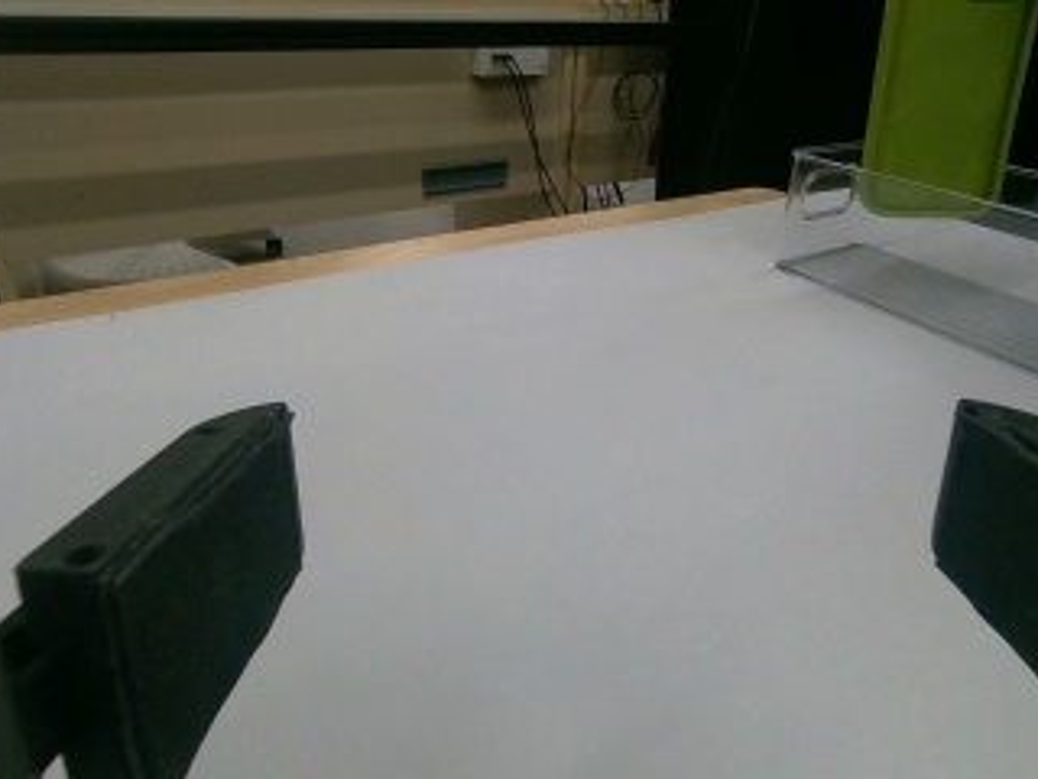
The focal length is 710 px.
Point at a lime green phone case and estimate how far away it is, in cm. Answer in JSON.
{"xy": [955, 40], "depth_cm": 38.9}
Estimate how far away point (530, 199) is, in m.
1.70
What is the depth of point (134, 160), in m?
1.23
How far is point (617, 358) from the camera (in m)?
0.34
